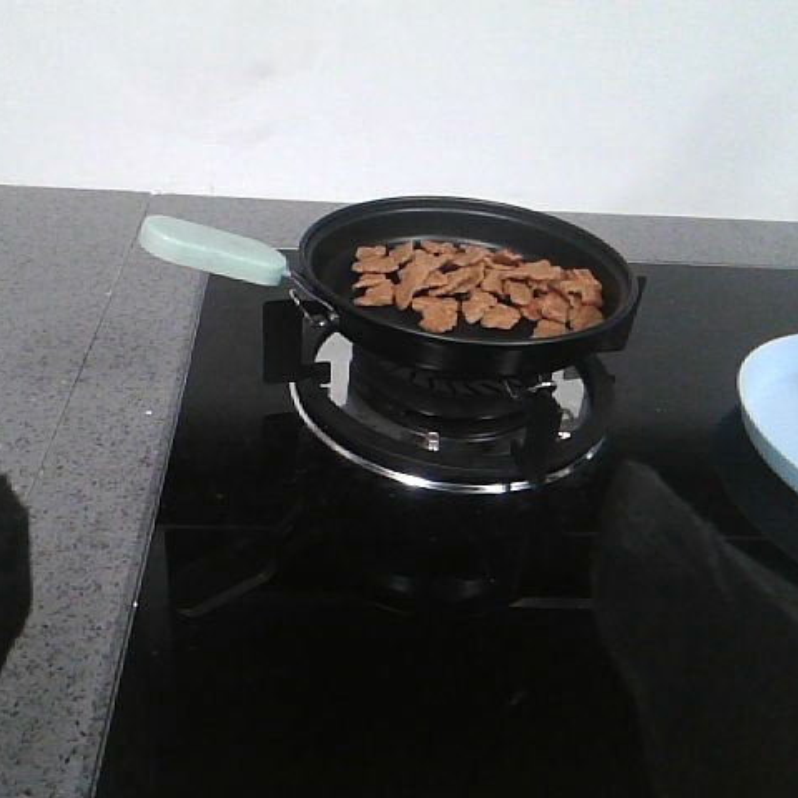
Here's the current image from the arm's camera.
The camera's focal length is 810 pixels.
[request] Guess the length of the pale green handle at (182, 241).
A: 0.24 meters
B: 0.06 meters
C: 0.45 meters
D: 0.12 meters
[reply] B
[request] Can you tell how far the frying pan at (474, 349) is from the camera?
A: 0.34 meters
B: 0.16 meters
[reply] A
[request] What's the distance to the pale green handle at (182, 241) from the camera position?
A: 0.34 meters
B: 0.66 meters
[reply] A
